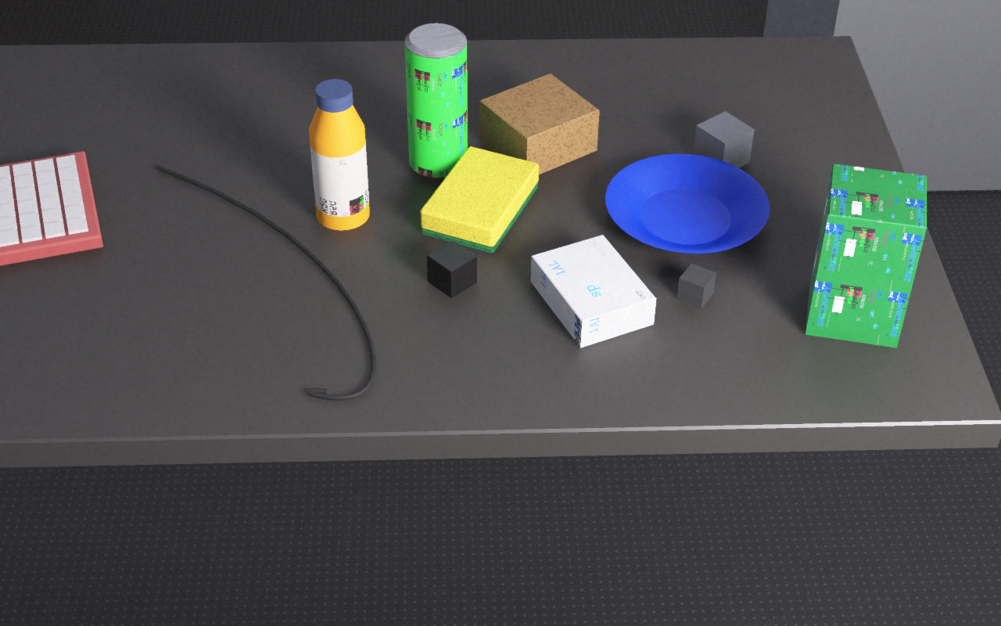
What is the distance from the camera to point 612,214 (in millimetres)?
1301

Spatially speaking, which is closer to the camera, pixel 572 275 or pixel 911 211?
pixel 911 211

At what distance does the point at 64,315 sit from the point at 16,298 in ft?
0.159

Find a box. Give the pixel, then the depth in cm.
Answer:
(539, 123), 135.7 cm

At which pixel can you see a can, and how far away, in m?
(436, 98), 1.308 m

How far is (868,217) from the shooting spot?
113.4cm

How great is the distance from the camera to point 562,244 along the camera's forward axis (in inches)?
51.23

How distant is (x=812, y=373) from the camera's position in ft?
3.886

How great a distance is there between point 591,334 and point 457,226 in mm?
166

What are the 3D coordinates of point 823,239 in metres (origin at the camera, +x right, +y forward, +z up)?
(0.245, 1.153, 0.055)

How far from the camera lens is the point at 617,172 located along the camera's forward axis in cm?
138.0

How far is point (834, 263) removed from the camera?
116.5 centimetres

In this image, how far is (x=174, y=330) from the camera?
1.214 meters

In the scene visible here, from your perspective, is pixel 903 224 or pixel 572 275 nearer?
pixel 903 224

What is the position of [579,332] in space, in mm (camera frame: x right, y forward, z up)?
(62, 1197, -16)

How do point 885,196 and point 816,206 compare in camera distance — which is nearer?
point 885,196

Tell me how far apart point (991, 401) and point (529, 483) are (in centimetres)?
85.9

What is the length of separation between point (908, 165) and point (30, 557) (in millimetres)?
1419

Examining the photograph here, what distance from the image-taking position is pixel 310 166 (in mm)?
1383
